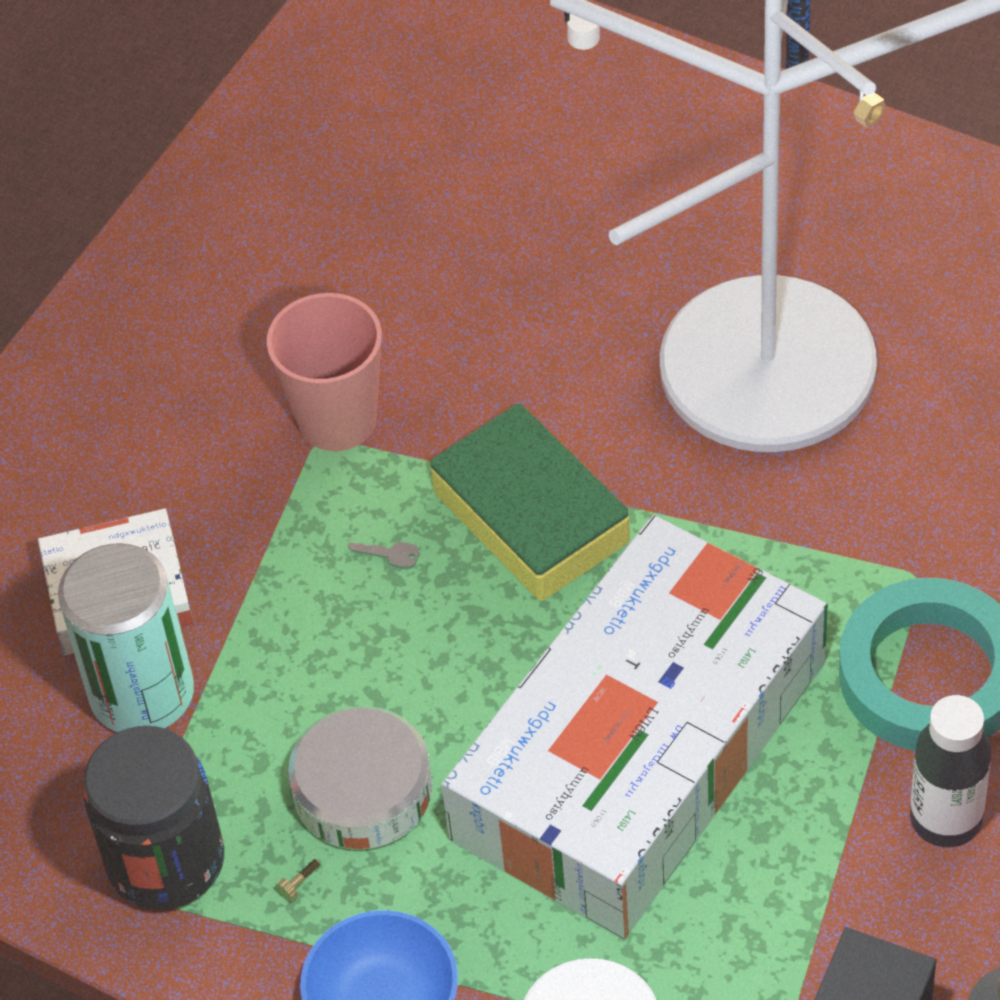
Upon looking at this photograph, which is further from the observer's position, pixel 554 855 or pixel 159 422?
pixel 159 422

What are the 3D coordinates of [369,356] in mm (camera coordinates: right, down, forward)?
(-83, -92, 2022)

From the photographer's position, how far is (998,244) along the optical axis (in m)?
2.16

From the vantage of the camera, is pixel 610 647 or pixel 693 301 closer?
pixel 610 647

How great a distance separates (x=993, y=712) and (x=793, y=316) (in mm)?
339

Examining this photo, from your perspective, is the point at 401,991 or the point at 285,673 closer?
the point at 401,991

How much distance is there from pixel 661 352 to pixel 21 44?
1.30 metres

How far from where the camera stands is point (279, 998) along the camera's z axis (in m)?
1.86

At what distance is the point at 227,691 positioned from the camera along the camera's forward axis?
1984mm

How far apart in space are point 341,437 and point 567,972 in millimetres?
487

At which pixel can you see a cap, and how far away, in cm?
(582, 33), 194.0 cm

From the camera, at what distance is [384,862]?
1905 millimetres

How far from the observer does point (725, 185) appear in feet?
6.28

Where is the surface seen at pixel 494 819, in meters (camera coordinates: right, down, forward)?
(-0.003, 0.186, 1.849)

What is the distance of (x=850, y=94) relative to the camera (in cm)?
225.1

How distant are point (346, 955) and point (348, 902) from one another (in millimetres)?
42

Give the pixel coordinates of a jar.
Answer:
(153, 817)

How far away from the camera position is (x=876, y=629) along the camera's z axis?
1954 mm

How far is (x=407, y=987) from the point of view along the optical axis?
185.1cm
